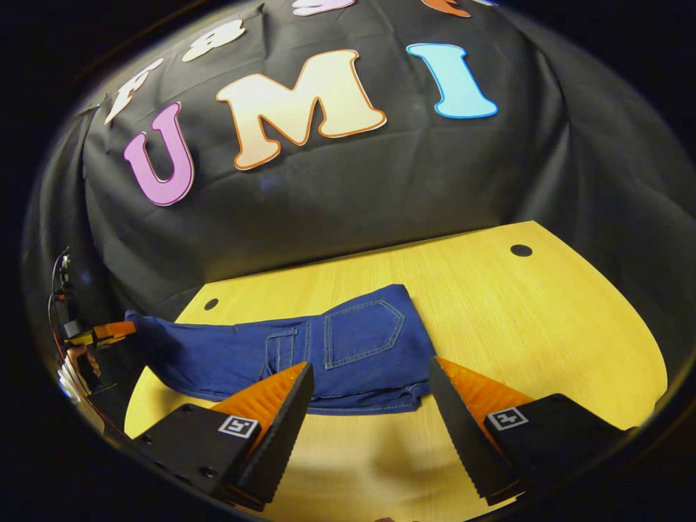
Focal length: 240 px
Q1. What's the depth to the jeans at (310, 348)? Use millimetres. Number only.
A1. 345

Q2. What is the depth value of point (499, 397)? Use millimetres. Number only.
A2. 76

Q3. In three-dimensional space, how far apart are the jeans at (310, 348) and point (416, 159)? Use millimetres. Number only.
A3. 486

Q4. Find out if point (323, 412) is farther than 100 millimeters from the camera
True or false?
A4. True

